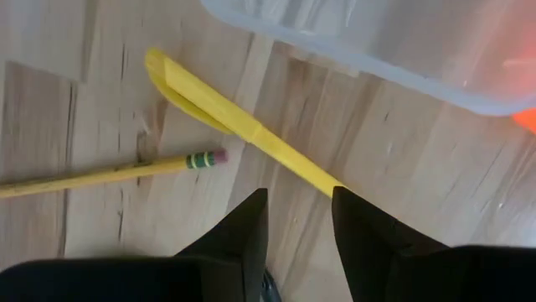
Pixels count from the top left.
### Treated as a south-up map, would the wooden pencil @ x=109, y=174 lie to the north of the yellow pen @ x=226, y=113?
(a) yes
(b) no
a

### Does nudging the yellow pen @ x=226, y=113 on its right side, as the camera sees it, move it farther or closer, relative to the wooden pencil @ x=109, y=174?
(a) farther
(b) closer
b

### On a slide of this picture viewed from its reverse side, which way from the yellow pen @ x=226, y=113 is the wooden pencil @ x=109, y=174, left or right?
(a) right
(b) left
a

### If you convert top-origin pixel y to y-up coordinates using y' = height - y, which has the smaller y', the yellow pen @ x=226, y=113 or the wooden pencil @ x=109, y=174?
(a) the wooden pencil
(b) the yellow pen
a

